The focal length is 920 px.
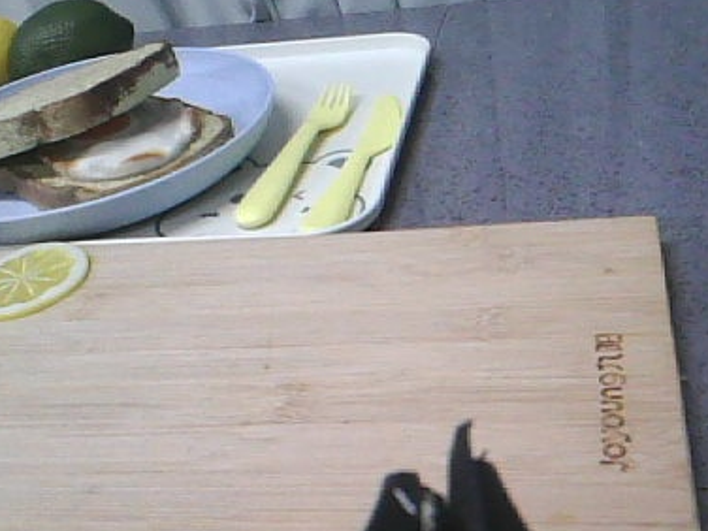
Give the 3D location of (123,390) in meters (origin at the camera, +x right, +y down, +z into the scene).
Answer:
(-0.092, 0.050, 0.381)

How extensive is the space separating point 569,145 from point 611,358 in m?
0.208

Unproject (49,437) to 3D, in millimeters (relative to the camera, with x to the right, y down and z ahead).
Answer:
(-116, 66, 365)

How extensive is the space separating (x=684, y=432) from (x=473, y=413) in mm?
73

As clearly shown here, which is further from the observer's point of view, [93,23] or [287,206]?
[93,23]

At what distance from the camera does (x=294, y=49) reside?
27.19 inches

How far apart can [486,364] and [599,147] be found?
0.208m

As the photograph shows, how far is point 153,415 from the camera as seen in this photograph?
14.34 inches

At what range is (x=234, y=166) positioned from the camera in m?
0.536

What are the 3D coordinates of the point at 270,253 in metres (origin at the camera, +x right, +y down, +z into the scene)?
(-0.040, -0.006, 0.447)

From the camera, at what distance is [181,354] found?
393mm

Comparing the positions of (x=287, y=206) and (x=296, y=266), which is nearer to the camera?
(x=296, y=266)

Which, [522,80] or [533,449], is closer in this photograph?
[533,449]

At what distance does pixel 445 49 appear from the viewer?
2.202 feet

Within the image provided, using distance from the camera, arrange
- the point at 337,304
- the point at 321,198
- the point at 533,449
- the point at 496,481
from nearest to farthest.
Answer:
the point at 496,481
the point at 533,449
the point at 337,304
the point at 321,198

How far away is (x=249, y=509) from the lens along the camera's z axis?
1.032ft

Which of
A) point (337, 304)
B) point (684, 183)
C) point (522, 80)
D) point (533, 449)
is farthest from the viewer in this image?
point (522, 80)

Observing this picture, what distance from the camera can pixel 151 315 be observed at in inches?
16.59

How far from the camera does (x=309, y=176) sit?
0.536m

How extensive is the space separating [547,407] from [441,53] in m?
0.396

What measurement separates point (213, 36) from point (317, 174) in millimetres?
300

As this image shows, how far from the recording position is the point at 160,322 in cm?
41.6

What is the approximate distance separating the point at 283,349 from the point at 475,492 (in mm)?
285
